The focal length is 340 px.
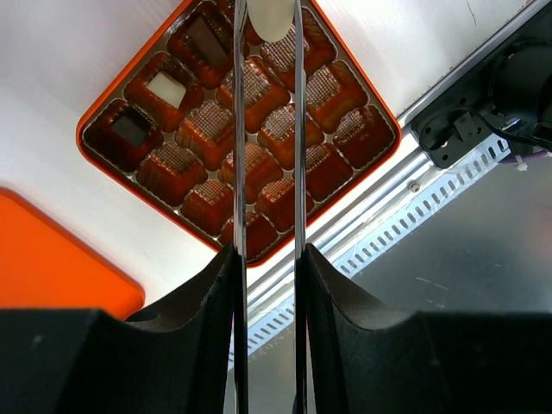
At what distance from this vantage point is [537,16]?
0.294 metres

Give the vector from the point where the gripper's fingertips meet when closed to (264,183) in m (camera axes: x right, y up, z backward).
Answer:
(-0.007, 0.040, -0.138)

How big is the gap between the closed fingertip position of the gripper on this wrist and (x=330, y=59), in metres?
0.159

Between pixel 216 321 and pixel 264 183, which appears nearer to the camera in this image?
pixel 216 321

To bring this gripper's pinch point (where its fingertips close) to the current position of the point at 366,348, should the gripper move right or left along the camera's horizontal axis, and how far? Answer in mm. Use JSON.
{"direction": "right", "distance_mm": 16}

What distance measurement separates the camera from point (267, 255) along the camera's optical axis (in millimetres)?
311

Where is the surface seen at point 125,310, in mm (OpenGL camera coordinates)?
(-169, -114, -377)

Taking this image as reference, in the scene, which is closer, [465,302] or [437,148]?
[437,148]

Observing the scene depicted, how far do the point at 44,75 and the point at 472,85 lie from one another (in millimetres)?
361

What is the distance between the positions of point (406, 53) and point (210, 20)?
0.170 m

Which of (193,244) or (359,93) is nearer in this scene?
(359,93)

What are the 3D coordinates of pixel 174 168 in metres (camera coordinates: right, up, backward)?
(-0.082, 0.032, -0.270)

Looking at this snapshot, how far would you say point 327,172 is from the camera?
0.311 meters

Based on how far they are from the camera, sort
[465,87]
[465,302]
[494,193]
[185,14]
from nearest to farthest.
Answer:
[185,14] < [465,87] < [494,193] < [465,302]

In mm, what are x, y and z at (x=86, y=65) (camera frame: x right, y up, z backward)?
(-144, 108, -254)

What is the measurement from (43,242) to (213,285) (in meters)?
0.301

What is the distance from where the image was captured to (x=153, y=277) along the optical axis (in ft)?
1.192

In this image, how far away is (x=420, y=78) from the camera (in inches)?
12.18

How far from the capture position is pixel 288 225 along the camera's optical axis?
1.011 feet

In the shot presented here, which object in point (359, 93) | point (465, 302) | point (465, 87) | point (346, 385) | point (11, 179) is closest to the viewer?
point (346, 385)

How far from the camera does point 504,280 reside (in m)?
0.478

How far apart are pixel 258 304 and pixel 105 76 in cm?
28.9

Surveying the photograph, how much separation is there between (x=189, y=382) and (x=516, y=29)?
0.384 meters

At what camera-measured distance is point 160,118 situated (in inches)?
9.82

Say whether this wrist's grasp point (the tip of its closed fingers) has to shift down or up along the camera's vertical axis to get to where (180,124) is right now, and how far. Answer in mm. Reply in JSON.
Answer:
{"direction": "up", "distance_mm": 81}

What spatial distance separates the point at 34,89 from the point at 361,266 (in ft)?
1.203

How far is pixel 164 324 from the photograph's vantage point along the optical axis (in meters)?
0.065
